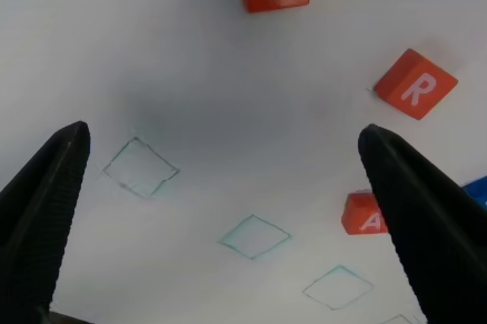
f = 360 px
The block located at x=416, y=83 is how far from the camera? In mm, please.

194 mm

Does the block located at x=416, y=83 fit in 10 mm of space side to side? Return a boolean.

False

